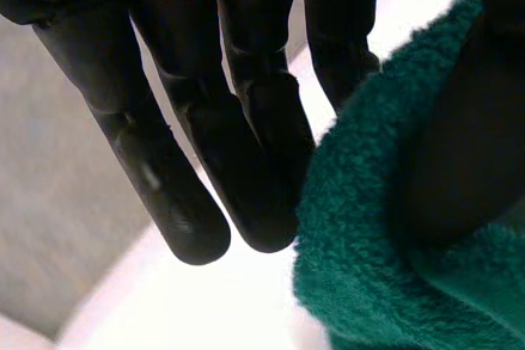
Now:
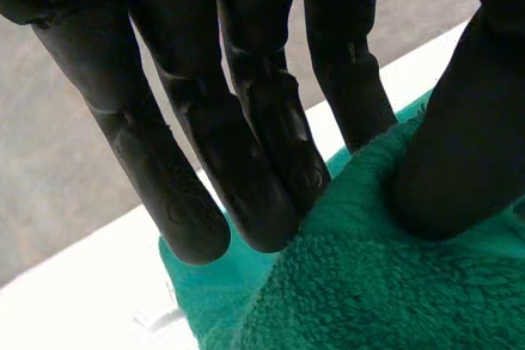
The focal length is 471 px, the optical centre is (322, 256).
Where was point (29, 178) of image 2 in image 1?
[57, 210]
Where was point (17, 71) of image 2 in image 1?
[9, 103]
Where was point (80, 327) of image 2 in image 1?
[167, 339]
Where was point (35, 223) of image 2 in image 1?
[77, 253]
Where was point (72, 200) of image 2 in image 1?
[104, 219]
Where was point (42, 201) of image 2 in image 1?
[76, 228]
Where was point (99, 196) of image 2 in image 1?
[129, 207]
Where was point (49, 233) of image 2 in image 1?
[93, 258]
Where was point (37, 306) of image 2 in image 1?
[112, 331]
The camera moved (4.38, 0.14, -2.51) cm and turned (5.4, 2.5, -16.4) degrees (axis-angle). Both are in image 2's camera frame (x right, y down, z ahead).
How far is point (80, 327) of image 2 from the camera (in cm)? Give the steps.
Match in image 1: (167, 339)
Lens distortion: small
With the camera's turn undone = (167, 339) rotated by (-5.4, -2.5, 16.4) degrees = (117, 335)
Shift in x = 117 − 80 = 37 px
Pixels from centre = 117 − 322 = -205 px
Depth = (focal length × move right − pixels from centre × move ahead) / shift = (471 × 4.38 − (-205) × (-2.51)) / 37 = (2062.98 − 514.55) / 37 = 1548.43 / 37 = 41.8 cm
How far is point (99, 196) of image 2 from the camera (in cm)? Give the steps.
Match in image 1: (129, 207)
Lens distortion: small
With the camera's turn undone = (129, 207) rotated by (-5.4, -2.5, 16.4) degrees = (123, 195)
Shift in x = 123 − 99 = 24 px
Pixels from centre = 123 − 322 = -199 px
Depth = (focal length × move right − pixels from centre × move ahead) / shift = (471 × 4.38 − (-199) × (-2.51)) / 24 = (2062.98 − 499.49) / 24 = 1563.49 / 24 = 65.1 cm
